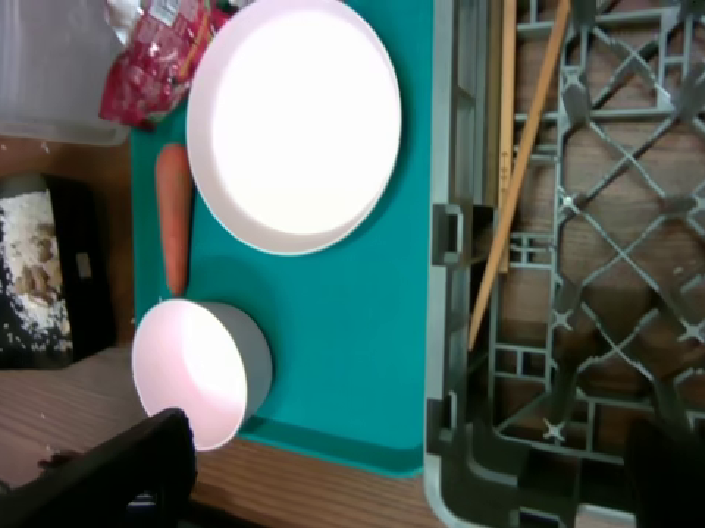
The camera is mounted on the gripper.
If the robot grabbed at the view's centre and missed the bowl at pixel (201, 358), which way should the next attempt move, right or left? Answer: Left
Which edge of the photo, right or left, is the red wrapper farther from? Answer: Right
